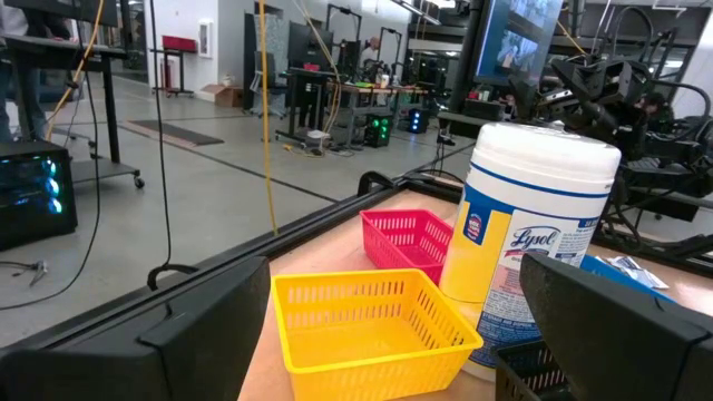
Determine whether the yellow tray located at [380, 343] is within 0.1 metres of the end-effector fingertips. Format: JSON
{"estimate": false}
